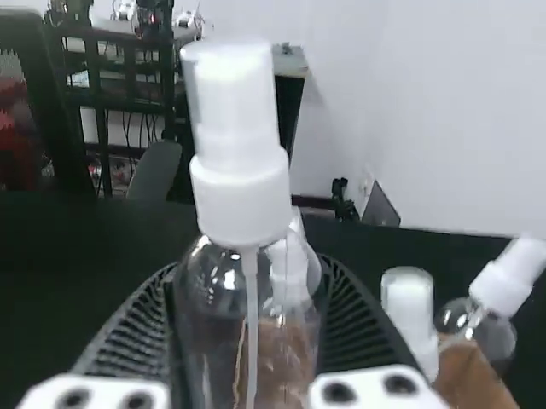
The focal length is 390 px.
camera to the point at (x=335, y=245) distance pls
(A) 216 mm
(B) 429 mm
(B)
Depth to the point at (x=543, y=220), please.
(A) 364 mm
(B) 653 mm
(C) 1170 mm
(B)
How far off is the point at (x=153, y=81) from whoever took this picture?
(A) 4291 mm
(B) 1173 mm
(C) 614 mm
(D) 2244 mm
(B)
Which object, the point at (x=306, y=36) or the point at (x=107, y=262), has more distance to the camera?
(A) the point at (x=306, y=36)
(B) the point at (x=107, y=262)
(A)
